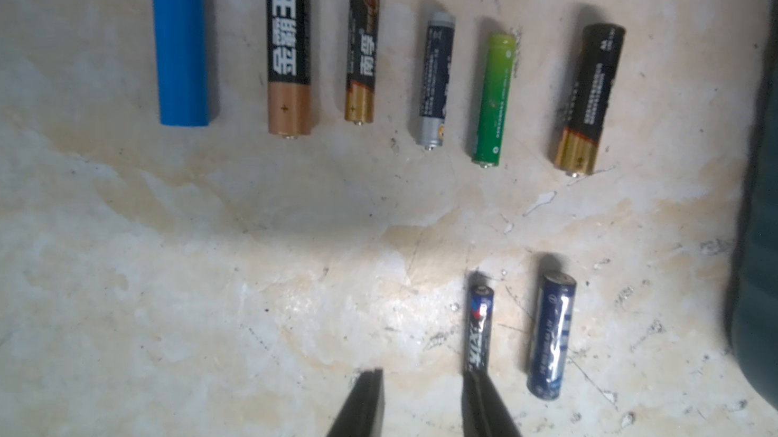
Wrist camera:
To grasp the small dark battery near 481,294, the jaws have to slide right.
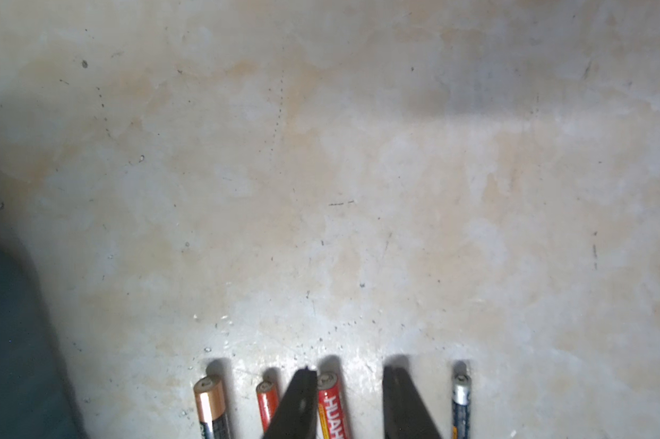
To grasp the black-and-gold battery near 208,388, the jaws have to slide left.
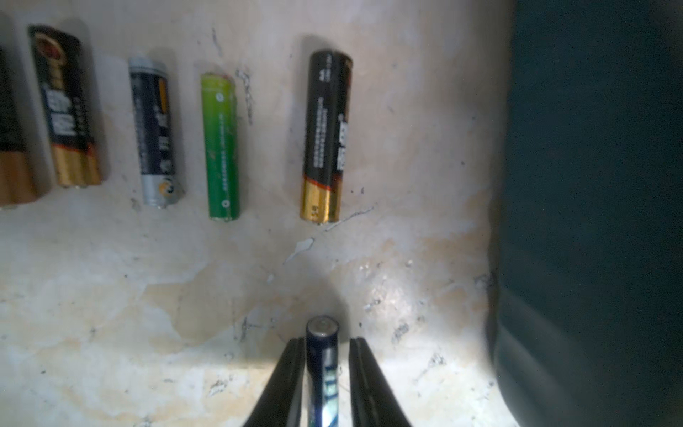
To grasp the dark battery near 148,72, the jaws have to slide left.
